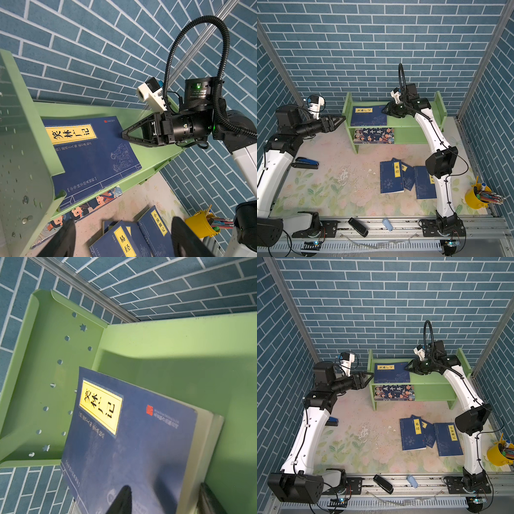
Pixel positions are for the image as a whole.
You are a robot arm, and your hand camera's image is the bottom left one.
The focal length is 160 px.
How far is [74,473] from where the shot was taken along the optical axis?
19.7cm

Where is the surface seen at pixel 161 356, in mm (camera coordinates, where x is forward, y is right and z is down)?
(148, 30, -24)

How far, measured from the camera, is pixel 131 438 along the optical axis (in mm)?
119

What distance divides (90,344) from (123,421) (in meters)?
0.156

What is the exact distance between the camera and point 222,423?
0.086 m

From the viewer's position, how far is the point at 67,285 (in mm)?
629

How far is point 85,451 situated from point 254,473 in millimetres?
158

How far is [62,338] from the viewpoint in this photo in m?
0.238

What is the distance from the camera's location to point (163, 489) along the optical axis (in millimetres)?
84

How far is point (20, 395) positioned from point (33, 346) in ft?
0.184

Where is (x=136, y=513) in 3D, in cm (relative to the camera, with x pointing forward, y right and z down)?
(9.9, 0.5, 7.5)

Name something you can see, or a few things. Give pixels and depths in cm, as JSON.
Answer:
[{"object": "navy book", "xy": [139, 438], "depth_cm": 11.0}]

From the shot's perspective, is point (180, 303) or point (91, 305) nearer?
point (180, 303)

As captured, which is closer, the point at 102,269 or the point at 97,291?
the point at 102,269

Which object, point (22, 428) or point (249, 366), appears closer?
point (249, 366)

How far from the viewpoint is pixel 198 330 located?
0.393ft

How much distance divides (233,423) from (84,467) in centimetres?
15.4

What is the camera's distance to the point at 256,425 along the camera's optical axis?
0.074 meters
